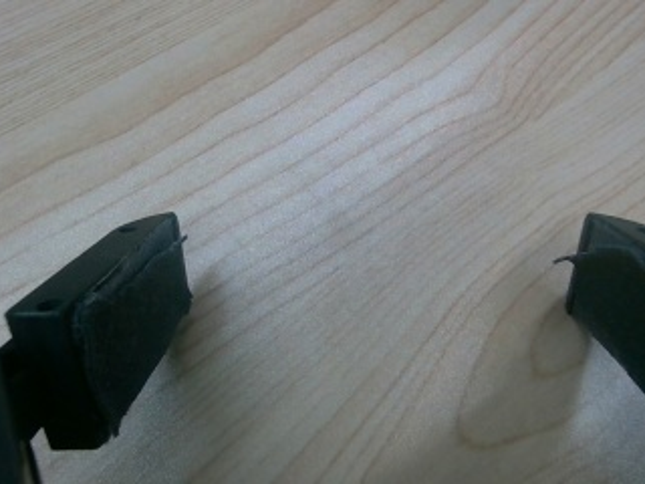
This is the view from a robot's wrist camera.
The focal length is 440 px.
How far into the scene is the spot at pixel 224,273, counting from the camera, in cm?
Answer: 10.2 cm
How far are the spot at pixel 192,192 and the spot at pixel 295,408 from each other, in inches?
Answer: 2.3 in
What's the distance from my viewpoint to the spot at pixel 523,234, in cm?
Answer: 10.3 cm
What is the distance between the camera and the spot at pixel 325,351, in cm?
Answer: 9.4 cm
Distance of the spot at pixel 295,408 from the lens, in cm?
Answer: 8.9 cm
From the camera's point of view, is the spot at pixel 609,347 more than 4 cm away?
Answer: yes
